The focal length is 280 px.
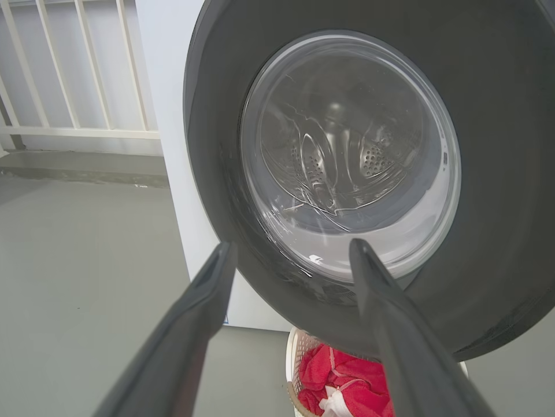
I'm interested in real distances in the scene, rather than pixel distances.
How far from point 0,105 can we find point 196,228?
1513 millimetres

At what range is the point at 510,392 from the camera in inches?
20.64

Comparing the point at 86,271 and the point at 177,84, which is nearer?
the point at 177,84

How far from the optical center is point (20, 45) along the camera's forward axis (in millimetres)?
1165

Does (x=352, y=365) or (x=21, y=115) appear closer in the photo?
(x=352, y=365)

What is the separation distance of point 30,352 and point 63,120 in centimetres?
110.9

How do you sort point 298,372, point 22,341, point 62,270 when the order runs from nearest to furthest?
point 298,372 → point 22,341 → point 62,270

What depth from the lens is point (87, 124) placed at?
1339 mm

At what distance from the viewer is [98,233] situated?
107.0 centimetres

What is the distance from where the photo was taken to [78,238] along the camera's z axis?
104.1 cm

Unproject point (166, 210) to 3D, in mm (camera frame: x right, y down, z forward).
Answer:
(-455, 11, 1196)

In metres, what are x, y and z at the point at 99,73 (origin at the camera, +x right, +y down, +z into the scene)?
(-0.746, -0.565, 1.196)

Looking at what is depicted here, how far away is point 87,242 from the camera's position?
1020 mm

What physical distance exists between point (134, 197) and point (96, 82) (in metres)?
0.505

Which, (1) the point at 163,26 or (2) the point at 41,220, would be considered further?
(2) the point at 41,220

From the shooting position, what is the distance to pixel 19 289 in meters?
0.822

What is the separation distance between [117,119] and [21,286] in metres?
0.788

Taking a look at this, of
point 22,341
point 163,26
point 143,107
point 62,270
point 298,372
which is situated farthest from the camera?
point 143,107

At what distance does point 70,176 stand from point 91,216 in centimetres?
41.3

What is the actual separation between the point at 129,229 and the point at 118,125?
54.6 centimetres

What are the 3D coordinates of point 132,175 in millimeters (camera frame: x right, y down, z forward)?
(-680, -152, 1362)

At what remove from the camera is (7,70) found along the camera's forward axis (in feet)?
4.088

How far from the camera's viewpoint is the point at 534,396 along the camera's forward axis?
0.513 m
